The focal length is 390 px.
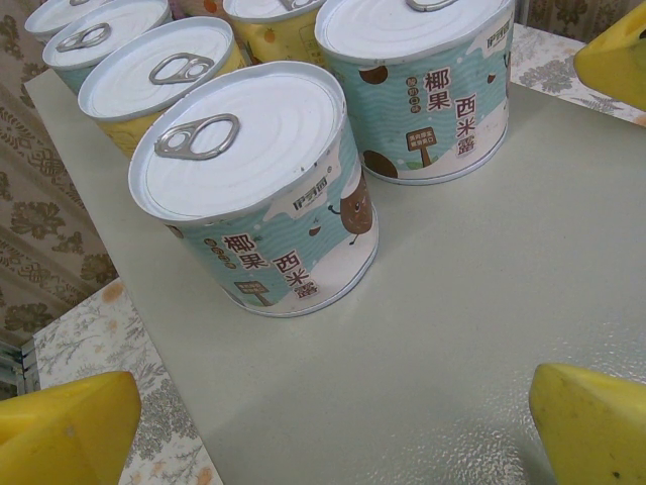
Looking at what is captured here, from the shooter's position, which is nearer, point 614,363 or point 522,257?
point 614,363

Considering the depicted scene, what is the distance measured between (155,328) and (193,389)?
3.6 centimetres

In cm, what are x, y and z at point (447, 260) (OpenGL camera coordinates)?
(4.6, -0.6, -14.9)

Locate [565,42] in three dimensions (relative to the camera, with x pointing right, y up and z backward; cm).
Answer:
(45.7, 38.2, -74.2)

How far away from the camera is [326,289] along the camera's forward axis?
145mm

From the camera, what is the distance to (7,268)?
59.7cm

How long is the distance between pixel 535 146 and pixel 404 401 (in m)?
0.12

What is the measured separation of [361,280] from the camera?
154 mm

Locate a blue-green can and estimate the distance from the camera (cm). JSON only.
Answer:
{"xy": [257, 187], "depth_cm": 11.1}

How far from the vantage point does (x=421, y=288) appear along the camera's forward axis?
145 mm

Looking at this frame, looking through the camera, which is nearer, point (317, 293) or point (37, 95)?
point (317, 293)

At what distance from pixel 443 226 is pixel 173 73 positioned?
13.3 cm

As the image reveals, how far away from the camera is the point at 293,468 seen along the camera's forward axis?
12.1 cm

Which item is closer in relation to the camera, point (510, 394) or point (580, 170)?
point (510, 394)

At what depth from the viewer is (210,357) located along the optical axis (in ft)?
0.50

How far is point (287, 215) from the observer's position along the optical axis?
11.2 cm

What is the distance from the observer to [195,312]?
16.6cm

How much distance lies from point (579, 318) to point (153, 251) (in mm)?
181
